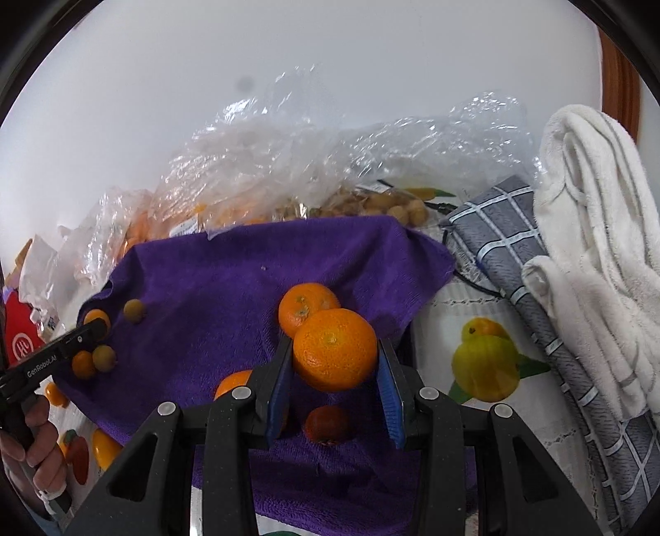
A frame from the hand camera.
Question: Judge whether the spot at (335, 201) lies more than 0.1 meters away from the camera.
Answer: Yes

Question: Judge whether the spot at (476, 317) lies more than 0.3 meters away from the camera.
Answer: No

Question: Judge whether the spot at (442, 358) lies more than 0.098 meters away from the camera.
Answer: Yes

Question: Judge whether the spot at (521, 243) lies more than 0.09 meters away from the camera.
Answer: Yes

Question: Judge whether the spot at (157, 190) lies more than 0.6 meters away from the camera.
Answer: No

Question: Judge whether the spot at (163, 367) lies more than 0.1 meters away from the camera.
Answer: Yes

